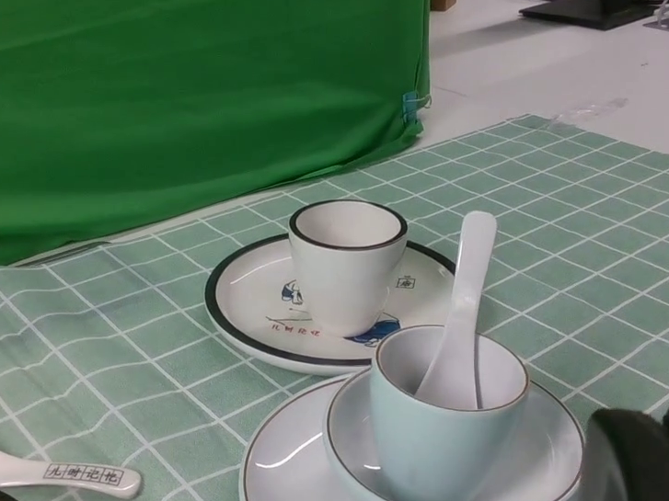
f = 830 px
farther from lens, the bowl at (x=547, y=461) or the spot at pixel (x=393, y=386) ... the bowl at (x=547, y=461)
measured depth of the spot at pixel (x=71, y=449) ... 47.2 cm
depth reading for the spot at pixel (x=217, y=409) ... 50.8 cm
camera range to the spot at pixel (x=510, y=126) ... 97.9 cm
